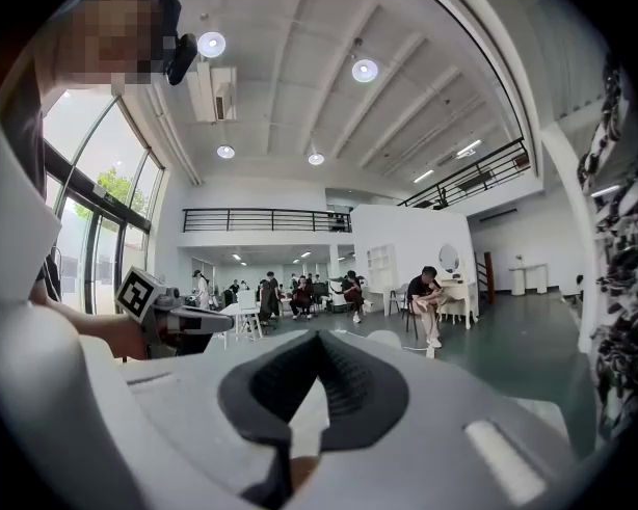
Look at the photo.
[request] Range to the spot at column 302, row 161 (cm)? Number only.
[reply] 593
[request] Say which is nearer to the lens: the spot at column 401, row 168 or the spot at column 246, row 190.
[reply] spot at column 246, row 190
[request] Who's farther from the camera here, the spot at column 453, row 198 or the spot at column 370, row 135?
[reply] spot at column 370, row 135
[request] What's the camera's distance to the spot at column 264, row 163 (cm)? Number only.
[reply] 538
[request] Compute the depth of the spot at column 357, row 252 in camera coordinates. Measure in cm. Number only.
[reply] 556
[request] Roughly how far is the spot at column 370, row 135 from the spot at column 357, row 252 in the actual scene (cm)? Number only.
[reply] 468
